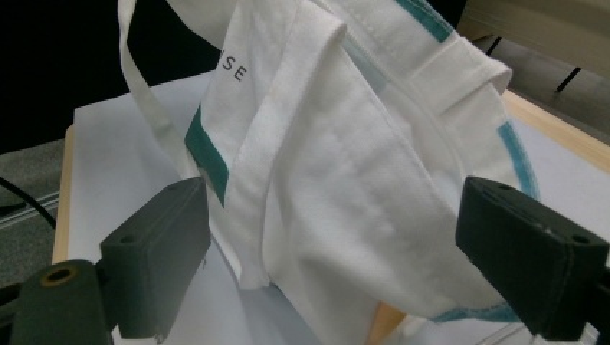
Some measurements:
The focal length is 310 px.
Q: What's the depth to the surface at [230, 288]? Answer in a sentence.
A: In camera coordinates, the surface at [230, 288] has a depth of 256 mm.
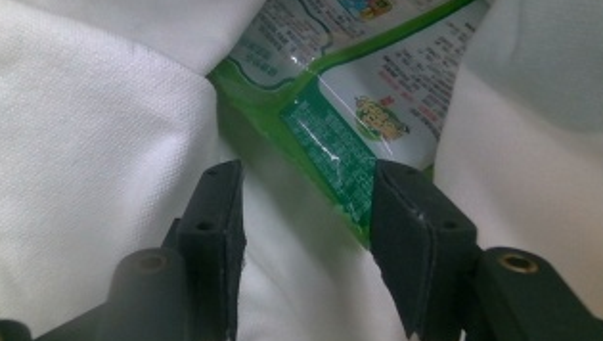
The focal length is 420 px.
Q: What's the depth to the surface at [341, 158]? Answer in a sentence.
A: In camera coordinates, the surface at [341, 158] has a depth of 136 mm.
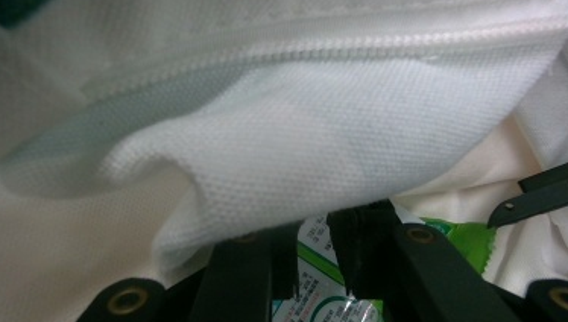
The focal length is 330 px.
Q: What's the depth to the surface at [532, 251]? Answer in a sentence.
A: In camera coordinates, the surface at [532, 251] has a depth of 162 mm.
